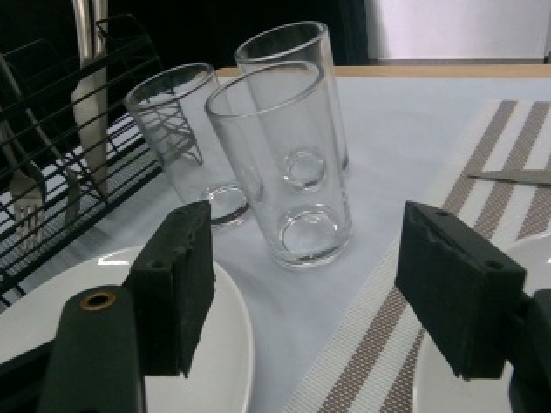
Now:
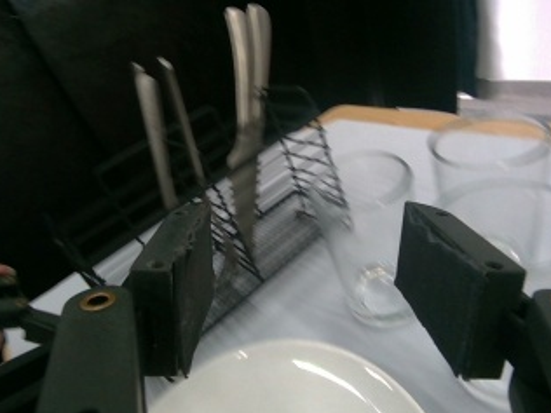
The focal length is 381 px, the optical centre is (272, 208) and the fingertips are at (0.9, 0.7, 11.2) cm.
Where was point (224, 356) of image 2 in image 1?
[77, 265]
